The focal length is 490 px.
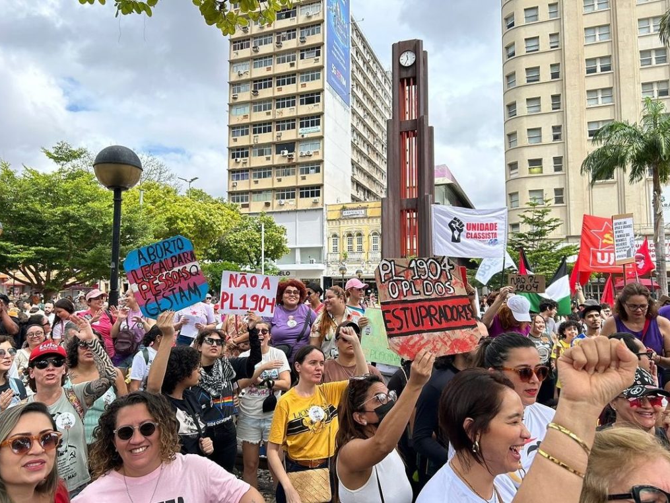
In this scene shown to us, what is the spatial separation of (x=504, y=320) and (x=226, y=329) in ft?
11.5

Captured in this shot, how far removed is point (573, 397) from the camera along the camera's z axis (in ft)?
4.23

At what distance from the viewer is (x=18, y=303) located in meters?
15.3

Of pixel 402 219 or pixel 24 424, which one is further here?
pixel 402 219

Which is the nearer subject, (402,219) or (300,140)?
(402,219)

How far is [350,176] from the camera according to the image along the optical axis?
218ft

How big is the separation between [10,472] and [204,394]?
195cm

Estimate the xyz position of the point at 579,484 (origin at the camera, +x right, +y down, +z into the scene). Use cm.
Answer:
(60, 57, 121)

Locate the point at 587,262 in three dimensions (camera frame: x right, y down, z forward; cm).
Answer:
(610, 27, 1183)

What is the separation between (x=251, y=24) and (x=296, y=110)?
16736 millimetres

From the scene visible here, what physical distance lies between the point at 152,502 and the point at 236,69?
64915mm

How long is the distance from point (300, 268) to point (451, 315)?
5537 centimetres

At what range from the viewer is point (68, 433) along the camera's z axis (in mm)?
3404

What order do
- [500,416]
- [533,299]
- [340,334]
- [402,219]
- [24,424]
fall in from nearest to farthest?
[500,416]
[24,424]
[340,334]
[533,299]
[402,219]

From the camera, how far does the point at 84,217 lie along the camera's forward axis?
82.2 feet

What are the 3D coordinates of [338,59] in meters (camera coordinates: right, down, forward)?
(0.50, -24.37, 62.31)

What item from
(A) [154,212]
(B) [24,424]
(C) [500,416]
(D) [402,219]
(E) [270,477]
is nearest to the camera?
(C) [500,416]

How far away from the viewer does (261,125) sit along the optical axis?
60.7 meters

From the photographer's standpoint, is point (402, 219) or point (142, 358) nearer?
point (142, 358)

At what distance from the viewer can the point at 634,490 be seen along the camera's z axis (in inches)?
59.5

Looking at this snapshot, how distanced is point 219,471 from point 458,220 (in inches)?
327

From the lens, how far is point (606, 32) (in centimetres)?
3964

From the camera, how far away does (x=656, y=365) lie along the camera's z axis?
4694mm
